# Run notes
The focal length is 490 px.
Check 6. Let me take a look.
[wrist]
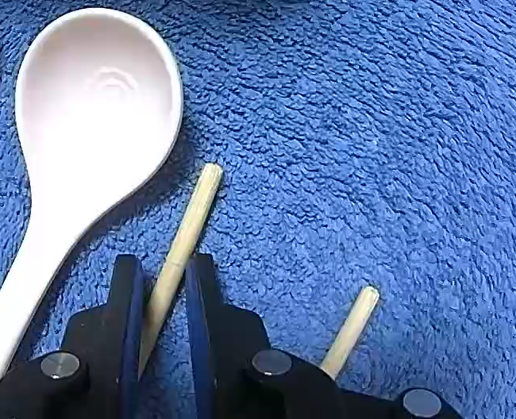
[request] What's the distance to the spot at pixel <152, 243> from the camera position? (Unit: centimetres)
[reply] 13.0cm.
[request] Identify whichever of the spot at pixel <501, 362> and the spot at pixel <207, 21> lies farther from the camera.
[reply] The spot at pixel <207, 21>.
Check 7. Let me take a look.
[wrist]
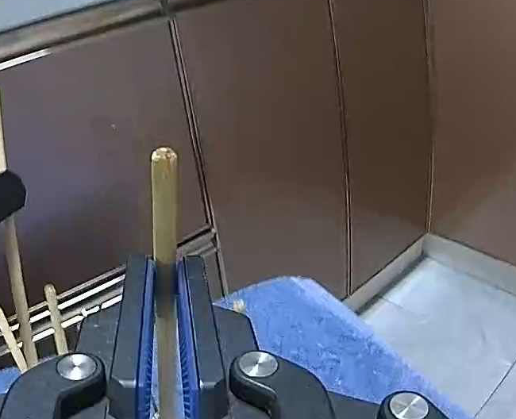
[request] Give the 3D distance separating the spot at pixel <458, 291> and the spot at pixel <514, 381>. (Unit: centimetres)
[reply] 29.5cm.
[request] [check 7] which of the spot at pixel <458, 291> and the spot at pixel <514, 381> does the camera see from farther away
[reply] The spot at pixel <458, 291>.
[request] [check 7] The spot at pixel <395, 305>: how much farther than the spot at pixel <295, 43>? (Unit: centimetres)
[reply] 41.3cm.
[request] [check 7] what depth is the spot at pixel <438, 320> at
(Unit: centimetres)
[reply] 104.0cm.
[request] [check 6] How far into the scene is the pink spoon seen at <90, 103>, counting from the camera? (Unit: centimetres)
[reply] 12.3cm.
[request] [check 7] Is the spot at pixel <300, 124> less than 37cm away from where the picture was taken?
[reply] No.
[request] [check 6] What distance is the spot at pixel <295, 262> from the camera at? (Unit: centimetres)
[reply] 12.6cm.
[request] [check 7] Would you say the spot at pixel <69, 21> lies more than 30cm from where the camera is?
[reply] Yes.
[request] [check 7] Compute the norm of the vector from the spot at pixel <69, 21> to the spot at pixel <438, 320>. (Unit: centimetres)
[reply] 95.8cm.
